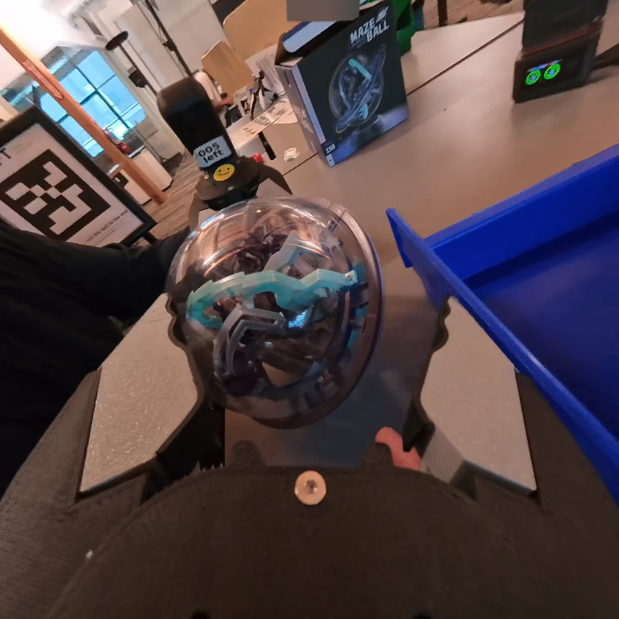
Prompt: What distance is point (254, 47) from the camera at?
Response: About 1.205 meters.

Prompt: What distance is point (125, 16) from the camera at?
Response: About 4.890 meters.

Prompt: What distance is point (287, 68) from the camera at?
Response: About 0.426 meters.

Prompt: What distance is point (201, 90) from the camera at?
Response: About 0.228 meters.

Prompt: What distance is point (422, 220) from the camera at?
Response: About 0.307 meters.

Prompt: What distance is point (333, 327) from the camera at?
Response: About 0.134 meters.

